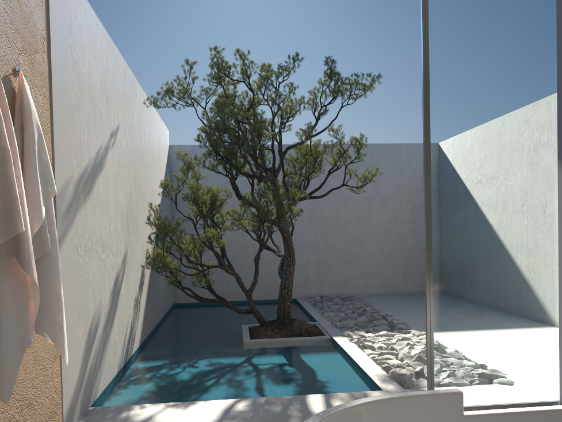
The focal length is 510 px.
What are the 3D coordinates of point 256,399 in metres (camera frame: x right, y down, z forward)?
(-0.18, 1.37, 3.63)

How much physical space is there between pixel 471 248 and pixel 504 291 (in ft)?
1.18

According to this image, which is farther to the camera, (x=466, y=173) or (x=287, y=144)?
(x=287, y=144)

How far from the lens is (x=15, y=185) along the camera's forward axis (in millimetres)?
2176

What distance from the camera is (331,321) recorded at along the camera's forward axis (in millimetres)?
6664

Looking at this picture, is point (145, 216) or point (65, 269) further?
point (145, 216)

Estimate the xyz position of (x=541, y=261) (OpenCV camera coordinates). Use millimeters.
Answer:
(1718, 334, 3328)

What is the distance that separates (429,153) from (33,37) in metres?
2.40

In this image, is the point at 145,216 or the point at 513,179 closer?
the point at 513,179

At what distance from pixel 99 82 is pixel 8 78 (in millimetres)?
1806

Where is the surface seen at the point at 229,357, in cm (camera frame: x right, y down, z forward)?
(-52, 148, 507)

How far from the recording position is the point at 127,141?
5320mm

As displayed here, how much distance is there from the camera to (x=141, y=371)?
465 cm

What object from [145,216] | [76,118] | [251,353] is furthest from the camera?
[145,216]

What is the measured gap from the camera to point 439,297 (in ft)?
10.7

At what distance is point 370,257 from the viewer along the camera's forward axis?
30.2 feet

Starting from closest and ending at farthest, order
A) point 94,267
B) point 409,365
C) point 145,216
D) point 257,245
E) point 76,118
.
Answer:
point 76,118 → point 94,267 → point 409,365 → point 145,216 → point 257,245

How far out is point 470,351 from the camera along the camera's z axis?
3257 millimetres

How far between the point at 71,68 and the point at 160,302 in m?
4.37

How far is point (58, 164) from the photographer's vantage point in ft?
10.2

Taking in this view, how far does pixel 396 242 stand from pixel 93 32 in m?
6.55

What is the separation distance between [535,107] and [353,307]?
492cm

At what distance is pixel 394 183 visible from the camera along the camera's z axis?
30.5 feet
